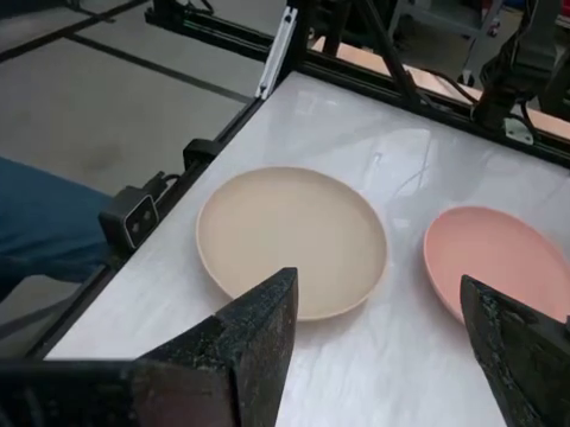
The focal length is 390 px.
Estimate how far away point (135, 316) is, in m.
0.33
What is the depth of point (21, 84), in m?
1.68
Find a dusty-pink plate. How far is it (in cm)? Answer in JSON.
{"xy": [483, 244], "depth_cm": 47.5}
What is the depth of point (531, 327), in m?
0.07
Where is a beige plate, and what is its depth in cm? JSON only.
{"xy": [283, 218], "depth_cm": 42.8}
